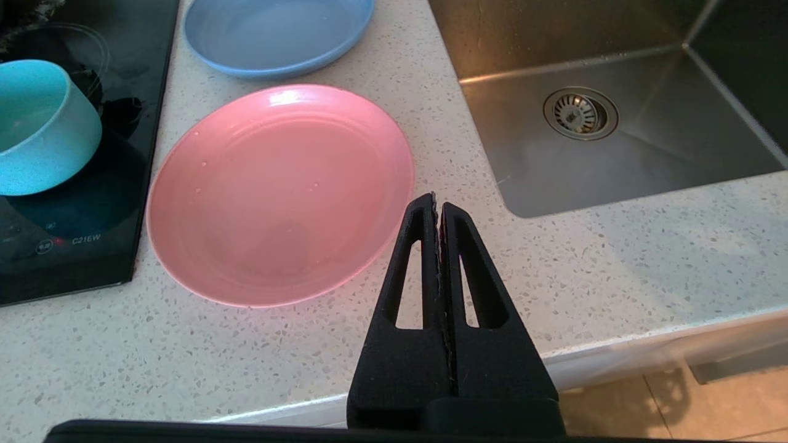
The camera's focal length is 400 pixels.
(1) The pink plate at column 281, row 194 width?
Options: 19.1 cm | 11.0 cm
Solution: 19.1 cm
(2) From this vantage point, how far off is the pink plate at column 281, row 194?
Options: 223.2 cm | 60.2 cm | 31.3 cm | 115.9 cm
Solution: 31.3 cm
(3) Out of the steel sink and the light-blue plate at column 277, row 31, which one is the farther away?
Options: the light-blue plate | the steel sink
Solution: the steel sink
